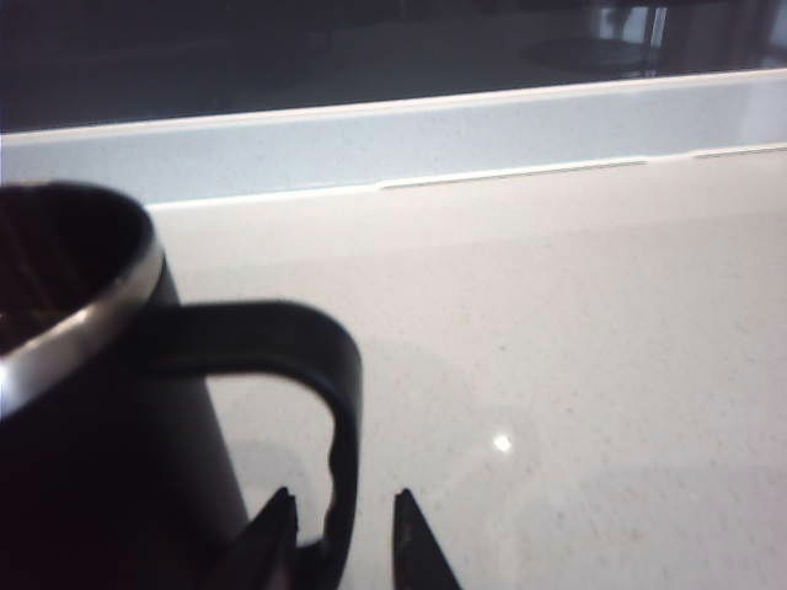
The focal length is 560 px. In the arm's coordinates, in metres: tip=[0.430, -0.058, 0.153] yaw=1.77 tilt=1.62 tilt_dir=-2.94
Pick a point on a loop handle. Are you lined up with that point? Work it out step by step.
Loop handle: pixel (338, 380)
Going straight down, the gripper lands at: (348, 510)
Gap right in the image ≈ 0.002 m
Gap up in the image ≈ 0.000 m
Image right, in the arm's axes = (cos(yaw), sin(yaw)) = (cos(1.77), sin(1.77)) = (-0.198, 0.980)
Image up, in the arm's axes = (-sin(yaw), cos(yaw)) = (-0.980, -0.198)
Move = gap right * image right + gap up * image up = 0.002 * (-0.198, 0.980) + 0.000 * (-0.980, -0.198) = (0.000, 0.002) m
Goal = tip + move = (0.430, -0.058) + (0.000, 0.002) = (0.430, -0.056) m
Distance to move = sqrt(0.000^2 + 0.002^2) = 0.002 m
Lined up (within 0.02 m)? 0.002 < 0.02, so yes
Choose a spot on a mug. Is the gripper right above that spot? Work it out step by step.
Mug: pixel (85, 407)
Going straight down, the gripper lands at: (348, 510)
Gap right in the image ≈ -0.031 m
Gap up in the image ≈ -0.009 m, ignoring height (the point only appears above the landing spot because of the viewpoint)
Image right, in the arm's axes = (cos(yaw), sin(yaw)) = (cos(1.77), sin(1.77)) = (-0.198, 0.980)
Image up, in the arm's axes = (-sin(yaw), cos(yaw)) = (-0.980, -0.198)
Move = gap right * image right + gap up * image up = -0.031 * (-0.198, 0.980) + (-0.009) * (-0.980, -0.198) = (0.015, -0.029) m
Goal = tip + move = (0.430, -0.058) + (0.015, -0.029) = (0.445, -0.087) m
Distance to move = sqrt(0.015^2 + (-0.029)^2) = 0.033 m
Lined up (within 0.02 m)? 0.033 >= 0.02, so no
